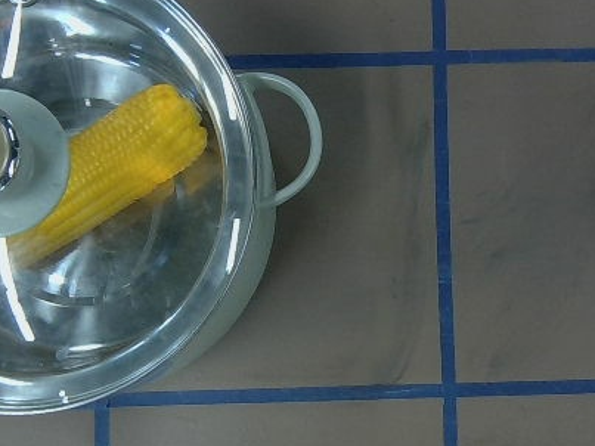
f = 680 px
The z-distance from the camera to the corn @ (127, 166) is 16 in.
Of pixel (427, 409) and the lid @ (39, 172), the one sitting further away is pixel (427, 409).
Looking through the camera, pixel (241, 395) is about 19 in away.
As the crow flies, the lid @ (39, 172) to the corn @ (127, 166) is 3 in.
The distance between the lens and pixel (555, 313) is 19 in.
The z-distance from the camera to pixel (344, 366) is 19 in.
